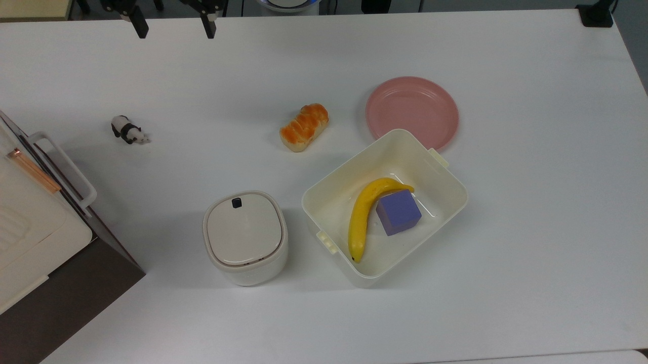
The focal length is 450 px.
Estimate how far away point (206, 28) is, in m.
0.57
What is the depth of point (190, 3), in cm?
53.5
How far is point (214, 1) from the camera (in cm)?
53.2
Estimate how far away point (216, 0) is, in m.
0.53
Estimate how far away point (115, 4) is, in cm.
55.3
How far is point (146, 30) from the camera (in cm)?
59.6
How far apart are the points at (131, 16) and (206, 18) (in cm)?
9.4
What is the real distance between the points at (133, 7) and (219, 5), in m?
0.12
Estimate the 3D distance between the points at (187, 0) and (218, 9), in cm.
3.7
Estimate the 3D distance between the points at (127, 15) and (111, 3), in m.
0.02
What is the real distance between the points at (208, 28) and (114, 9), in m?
0.12
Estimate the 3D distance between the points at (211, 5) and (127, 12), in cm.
11.0
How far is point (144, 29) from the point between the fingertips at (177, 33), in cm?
4.3
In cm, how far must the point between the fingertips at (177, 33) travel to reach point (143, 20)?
4.5
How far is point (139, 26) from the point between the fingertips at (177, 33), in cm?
4.7
